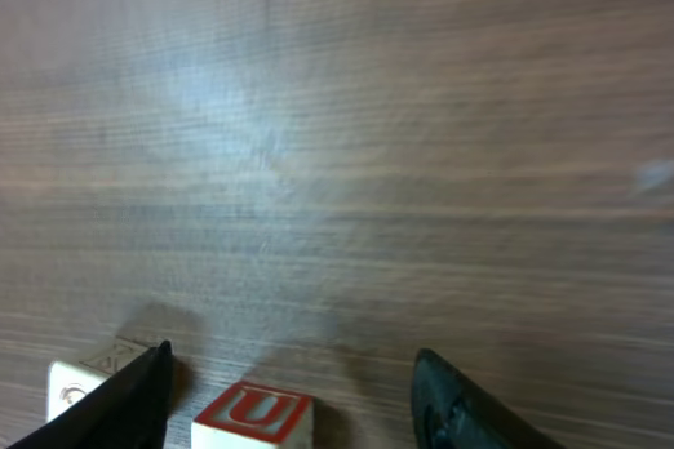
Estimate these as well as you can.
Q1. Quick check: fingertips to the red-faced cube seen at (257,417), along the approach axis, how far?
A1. 2.0 cm.

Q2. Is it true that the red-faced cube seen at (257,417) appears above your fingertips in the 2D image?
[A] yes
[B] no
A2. [B]

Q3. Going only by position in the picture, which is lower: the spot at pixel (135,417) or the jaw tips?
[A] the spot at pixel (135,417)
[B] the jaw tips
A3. [A]

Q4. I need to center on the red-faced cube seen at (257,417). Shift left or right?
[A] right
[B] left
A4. [B]

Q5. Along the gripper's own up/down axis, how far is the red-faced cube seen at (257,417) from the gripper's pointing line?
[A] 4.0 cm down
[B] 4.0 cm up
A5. [A]

